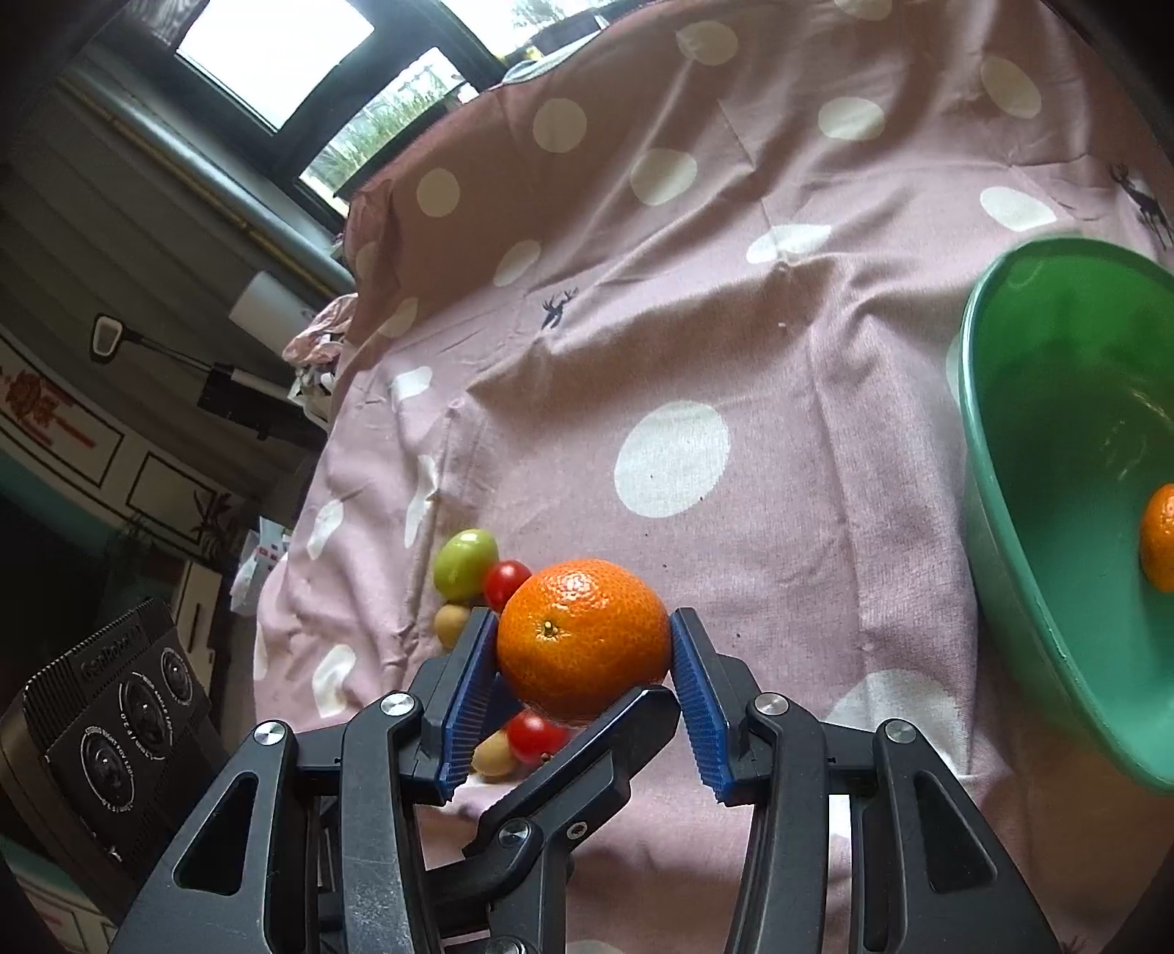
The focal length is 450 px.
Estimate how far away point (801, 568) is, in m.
0.173
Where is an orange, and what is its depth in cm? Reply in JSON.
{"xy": [585, 627], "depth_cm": 9.8}
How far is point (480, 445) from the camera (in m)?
0.316
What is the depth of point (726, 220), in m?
0.297
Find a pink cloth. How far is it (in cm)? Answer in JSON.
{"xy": [662, 289], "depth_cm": 28.3}
